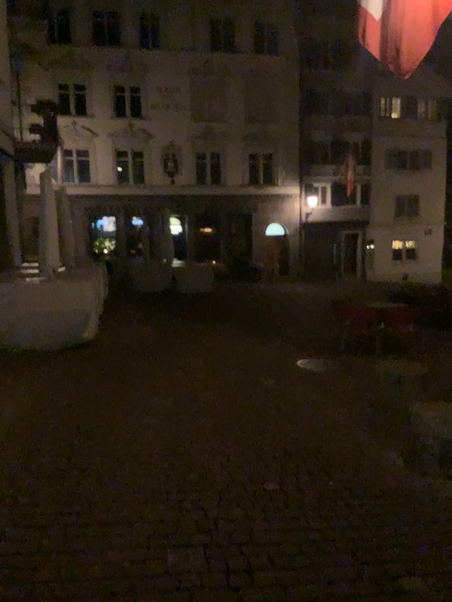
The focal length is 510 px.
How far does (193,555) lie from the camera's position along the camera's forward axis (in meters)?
2.41

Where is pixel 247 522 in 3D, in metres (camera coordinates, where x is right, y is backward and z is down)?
(0.12, -2.71, 1.22)

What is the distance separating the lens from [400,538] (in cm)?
260

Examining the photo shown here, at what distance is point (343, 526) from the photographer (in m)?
2.70

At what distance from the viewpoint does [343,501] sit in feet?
9.77

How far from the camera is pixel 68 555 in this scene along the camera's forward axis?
2.39 m

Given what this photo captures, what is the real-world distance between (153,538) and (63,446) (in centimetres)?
133

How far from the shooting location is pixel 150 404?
4.61 m

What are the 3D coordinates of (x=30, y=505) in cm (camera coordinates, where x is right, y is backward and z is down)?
(-108, -281, 118)

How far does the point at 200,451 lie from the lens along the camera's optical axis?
3619 mm

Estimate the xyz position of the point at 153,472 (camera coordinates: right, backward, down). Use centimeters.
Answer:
(-46, -325, 115)

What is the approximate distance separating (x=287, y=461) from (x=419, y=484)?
2.82 ft

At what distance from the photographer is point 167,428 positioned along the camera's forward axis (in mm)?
4051

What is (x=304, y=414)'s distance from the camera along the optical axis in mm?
4527
